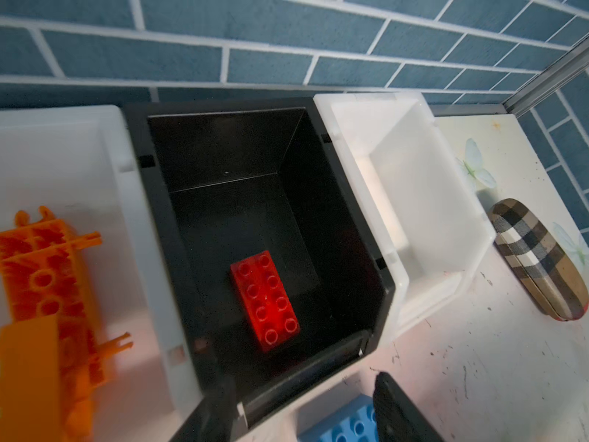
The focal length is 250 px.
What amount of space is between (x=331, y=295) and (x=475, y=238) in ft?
0.44

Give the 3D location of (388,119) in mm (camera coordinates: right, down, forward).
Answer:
(92, -90, 240)

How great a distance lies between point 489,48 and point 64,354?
1.665ft

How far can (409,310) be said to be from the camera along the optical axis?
0.632ft

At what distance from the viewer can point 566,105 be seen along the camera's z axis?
1.444 feet

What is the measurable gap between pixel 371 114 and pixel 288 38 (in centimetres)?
10.0

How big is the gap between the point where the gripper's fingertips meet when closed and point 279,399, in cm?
7.4

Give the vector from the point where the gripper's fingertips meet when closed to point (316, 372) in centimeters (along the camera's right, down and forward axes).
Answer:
(1.1, 3.8, 6.7)

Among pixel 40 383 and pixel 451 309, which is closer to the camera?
pixel 40 383

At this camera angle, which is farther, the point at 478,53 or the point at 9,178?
the point at 478,53

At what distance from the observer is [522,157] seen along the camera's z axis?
0.42 metres

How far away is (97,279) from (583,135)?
2.349ft

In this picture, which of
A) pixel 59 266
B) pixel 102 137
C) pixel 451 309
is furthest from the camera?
pixel 451 309

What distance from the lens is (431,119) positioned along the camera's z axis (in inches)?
8.93

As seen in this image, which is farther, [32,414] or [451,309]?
[451,309]

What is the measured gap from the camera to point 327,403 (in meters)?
0.19

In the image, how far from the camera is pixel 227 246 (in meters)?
0.20

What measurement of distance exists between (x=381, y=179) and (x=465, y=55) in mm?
207

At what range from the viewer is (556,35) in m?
0.35

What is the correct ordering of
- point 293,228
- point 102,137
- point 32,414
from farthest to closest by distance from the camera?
point 293,228 → point 102,137 → point 32,414

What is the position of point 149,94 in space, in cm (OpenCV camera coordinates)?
(-13.3, -10.8, 24.1)

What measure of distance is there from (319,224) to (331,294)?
58mm

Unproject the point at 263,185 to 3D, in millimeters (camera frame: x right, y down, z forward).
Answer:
(-28, -30, 235)

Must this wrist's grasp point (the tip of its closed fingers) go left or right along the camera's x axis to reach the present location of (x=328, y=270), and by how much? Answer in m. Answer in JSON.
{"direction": "right", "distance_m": 0.024}

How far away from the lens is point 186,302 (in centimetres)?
11.3

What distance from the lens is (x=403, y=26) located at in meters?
0.26

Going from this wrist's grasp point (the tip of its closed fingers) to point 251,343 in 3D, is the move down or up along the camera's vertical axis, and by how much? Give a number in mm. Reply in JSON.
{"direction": "down", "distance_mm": 31}
